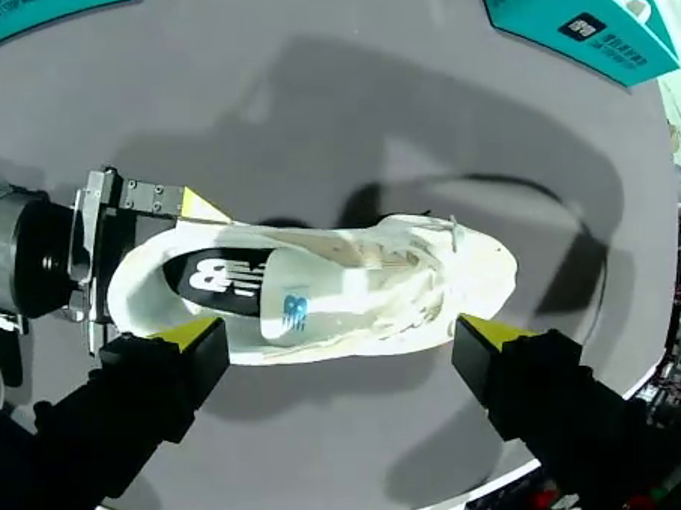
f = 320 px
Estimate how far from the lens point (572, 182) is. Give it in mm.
Estimated at 313 mm.

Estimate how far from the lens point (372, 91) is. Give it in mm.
Estimated at 255 mm.

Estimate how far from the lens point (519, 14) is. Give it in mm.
Estimated at 238 mm.

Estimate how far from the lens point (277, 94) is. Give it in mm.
Estimated at 239 mm.

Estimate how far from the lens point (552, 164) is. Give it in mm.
Estimated at 303 mm.

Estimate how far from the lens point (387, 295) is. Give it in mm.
Estimated at 186 mm.

